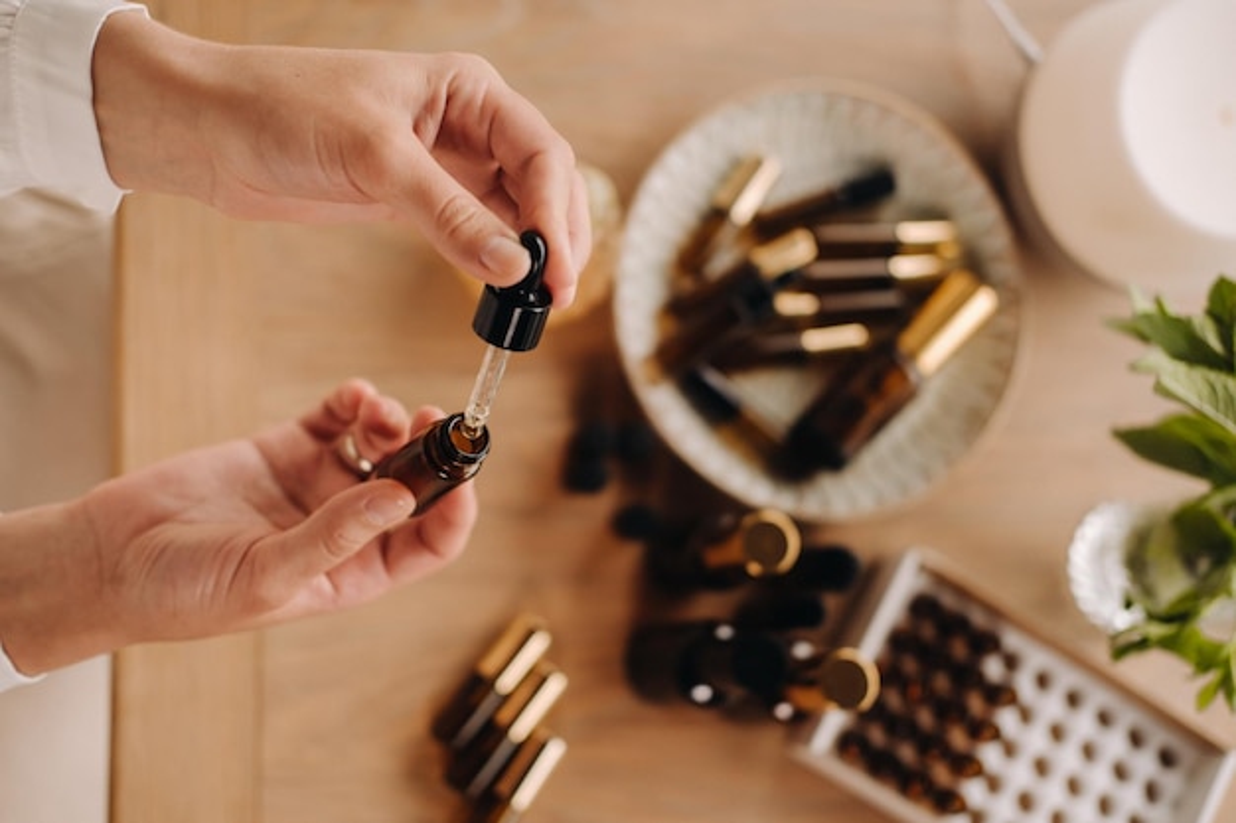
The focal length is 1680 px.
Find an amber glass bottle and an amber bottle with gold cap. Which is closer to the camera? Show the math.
Amber glass bottle: pixel (437, 460), depth ≈ 70.0 cm
Amber bottle with gold cap: pixel (887, 377), depth ≈ 89.2 cm
Depths: 70.0 < 89.2
Closer to the camera: amber glass bottle
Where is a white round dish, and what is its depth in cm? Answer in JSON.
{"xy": [812, 164], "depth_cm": 93.2}
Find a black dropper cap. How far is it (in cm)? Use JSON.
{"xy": [516, 304], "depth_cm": 66.2}
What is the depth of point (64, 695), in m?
0.839
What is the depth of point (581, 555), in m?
0.906
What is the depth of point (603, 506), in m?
0.913
